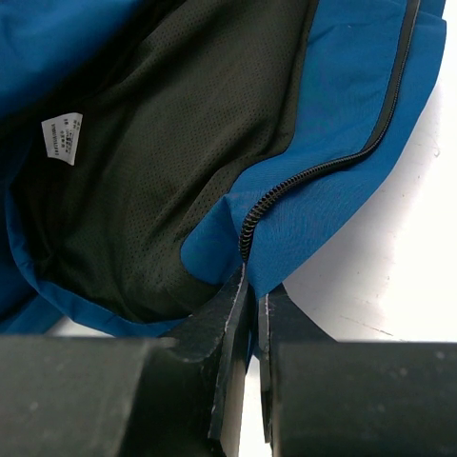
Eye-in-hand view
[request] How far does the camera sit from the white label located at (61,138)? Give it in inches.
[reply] 9.4
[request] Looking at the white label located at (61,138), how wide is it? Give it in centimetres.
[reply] 2.1
